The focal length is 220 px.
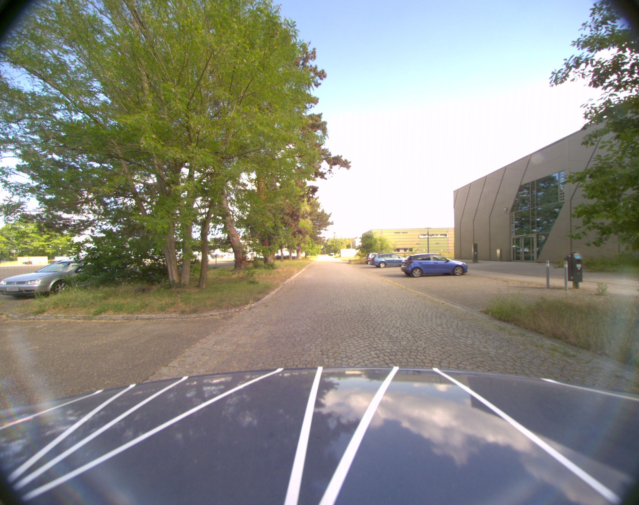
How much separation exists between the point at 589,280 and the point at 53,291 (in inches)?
906

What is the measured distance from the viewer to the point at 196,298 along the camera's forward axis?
7824 mm

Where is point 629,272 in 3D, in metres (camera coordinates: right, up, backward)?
(15.16, -0.87, -11.03)

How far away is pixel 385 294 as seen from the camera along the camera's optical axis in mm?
9238

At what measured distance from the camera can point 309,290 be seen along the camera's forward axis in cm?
1054

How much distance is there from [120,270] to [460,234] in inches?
1386

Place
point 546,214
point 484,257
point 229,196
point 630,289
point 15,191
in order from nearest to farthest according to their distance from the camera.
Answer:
point 229,196
point 15,191
point 630,289
point 484,257
point 546,214

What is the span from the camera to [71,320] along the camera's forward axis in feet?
19.2

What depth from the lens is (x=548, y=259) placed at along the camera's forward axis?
19.0 metres

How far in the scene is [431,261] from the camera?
14283 mm

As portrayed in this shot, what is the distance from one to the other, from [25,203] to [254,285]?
7165mm

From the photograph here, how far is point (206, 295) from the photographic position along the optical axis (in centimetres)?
813

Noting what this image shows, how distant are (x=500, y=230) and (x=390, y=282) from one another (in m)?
19.1

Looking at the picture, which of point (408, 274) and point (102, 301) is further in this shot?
point (408, 274)

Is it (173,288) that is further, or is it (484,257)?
(484,257)

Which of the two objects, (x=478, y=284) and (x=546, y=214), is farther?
(x=546, y=214)

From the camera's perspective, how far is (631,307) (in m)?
5.83

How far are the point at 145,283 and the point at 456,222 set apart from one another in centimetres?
3530

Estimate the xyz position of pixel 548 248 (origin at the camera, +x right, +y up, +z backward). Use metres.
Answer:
(19.20, 0.56, -18.94)

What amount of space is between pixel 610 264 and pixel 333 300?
17.1m

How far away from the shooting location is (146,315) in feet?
19.2

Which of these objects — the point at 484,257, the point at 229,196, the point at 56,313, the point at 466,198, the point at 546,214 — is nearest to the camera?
the point at 229,196

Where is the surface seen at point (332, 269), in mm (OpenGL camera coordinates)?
(1172, -1475, -22473)
